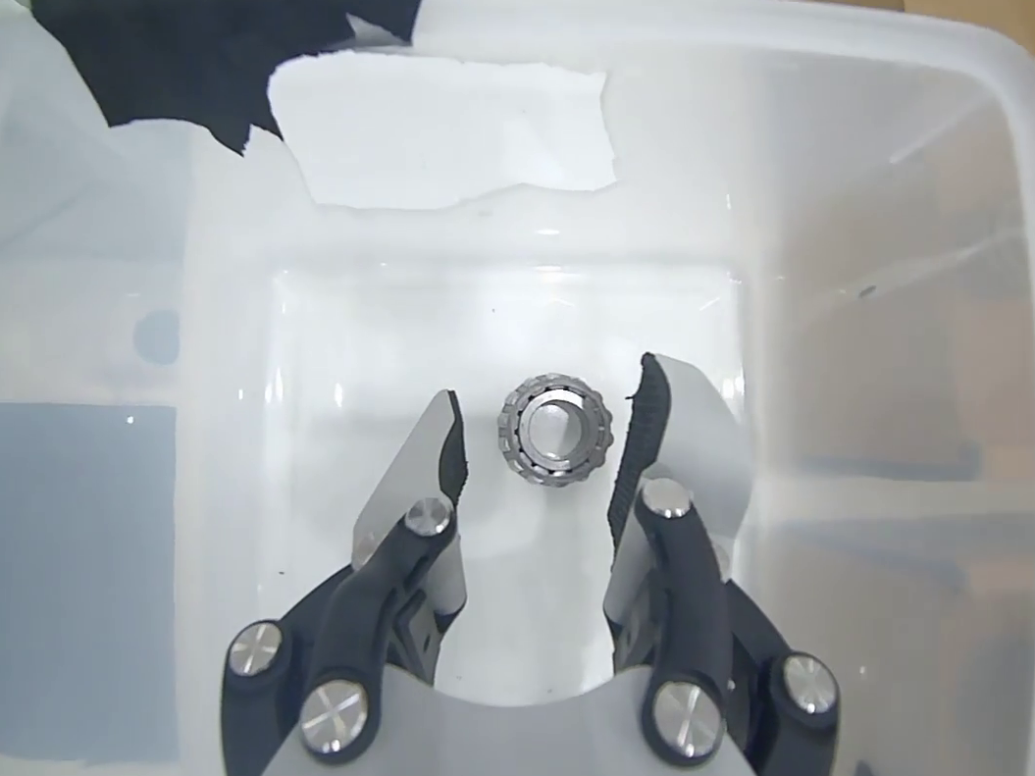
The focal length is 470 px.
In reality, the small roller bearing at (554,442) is 1.5 inches wide.
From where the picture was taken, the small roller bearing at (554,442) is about 6.2 inches away.
